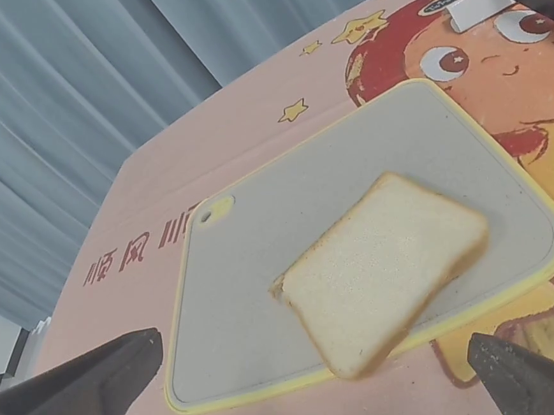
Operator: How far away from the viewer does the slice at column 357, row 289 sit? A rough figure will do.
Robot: 17 cm
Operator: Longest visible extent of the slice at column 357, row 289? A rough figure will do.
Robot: 10 cm
